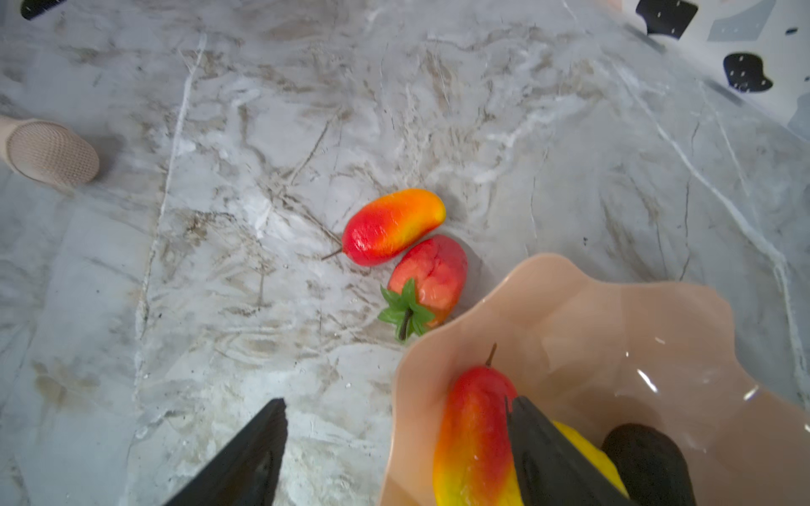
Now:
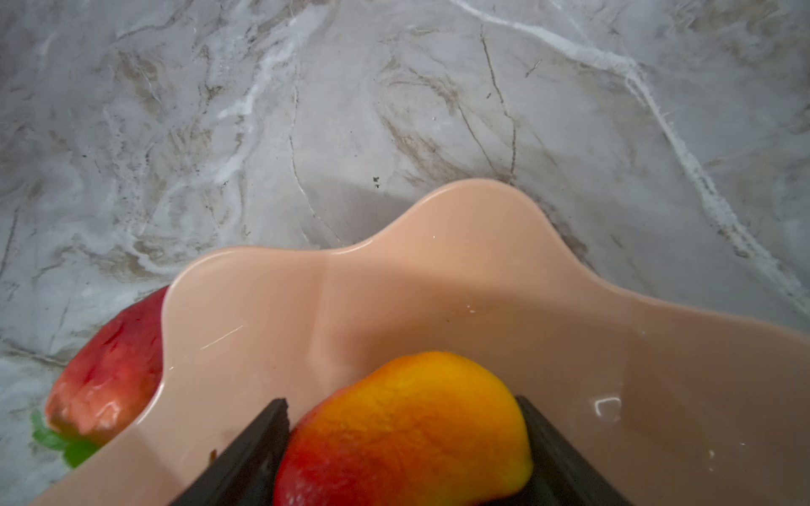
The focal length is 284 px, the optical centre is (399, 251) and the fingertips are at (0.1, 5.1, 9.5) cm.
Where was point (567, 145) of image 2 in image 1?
[720, 287]
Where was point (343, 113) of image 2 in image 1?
[575, 183]
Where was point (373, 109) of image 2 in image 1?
[597, 192]
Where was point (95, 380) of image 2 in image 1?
[435, 278]
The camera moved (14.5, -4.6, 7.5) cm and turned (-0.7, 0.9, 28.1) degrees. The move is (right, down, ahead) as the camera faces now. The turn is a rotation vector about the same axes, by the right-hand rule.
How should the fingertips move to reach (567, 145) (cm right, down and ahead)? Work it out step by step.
Match in image 1: (720, 287)
Lens distortion: small
Without the rotation = (720, 287) rotated by (0.7, -0.9, -28.1) degrees = (689, 131)
Parallax in x = 689 - 567 = 122 px
Pixels from centre = 689 - 399 = 290 px
Depth = (focal length * move right - pixels from centre * move ahead) / parallax = (284 * 14.5 - 290 * 7.5) / 122 = (4118 - 2175) / 122 = 1943 / 122 = 15.9 cm
Right of the camera ~ 9.4 cm
Down from the camera ~ -5.6 cm
From the fingertips = (right, down, depth) - fingertips = (9.4, -5.6, 15.9) - (0.1, 5.1, 9.5) = (9.3, -10.7, 6.4) cm
Would the fingertips close on that exact spot? no
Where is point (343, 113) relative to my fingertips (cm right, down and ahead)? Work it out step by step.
Match in image 1: (575, 183)
Lens distortion: small
Without the rotation = (575, 183) rotated by (0.7, -0.9, -28.1) degrees = (517, 106)
Parallax in x = 517 - 343 = 174 px
Pixels from centre = 517 - 399 = 118 px
Depth = (focal length * move right - pixels from centre * move ahead) / parallax = (284 * 14.5 - 118 * 7.5) / 174 = (4118 - 885) / 174 = 3233 / 174 = 18.6 cm
Right of the camera ~ -3.7 cm
Down from the camera ~ -8.4 cm
From the fingertips = (right, down, depth) - fingertips = (-3.7, -8.4, 18.6) - (0.1, 5.1, 9.5) = (-3.8, -13.5, 9.1) cm
Would the fingertips close on that exact spot? no
